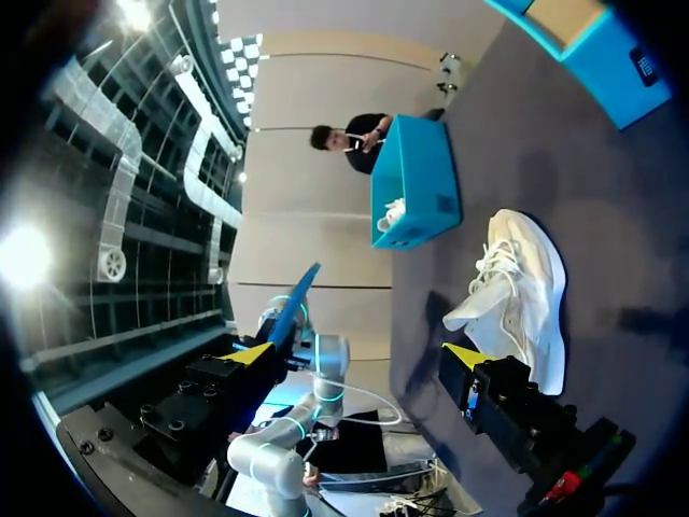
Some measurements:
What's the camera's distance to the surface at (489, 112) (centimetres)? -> Estimated at 32.6 cm.
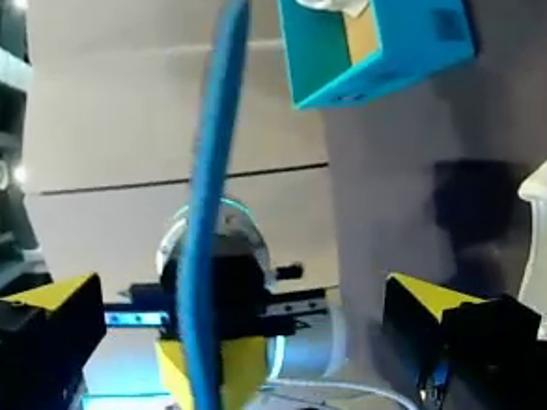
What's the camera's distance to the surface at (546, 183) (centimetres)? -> Estimated at 24.3 cm.
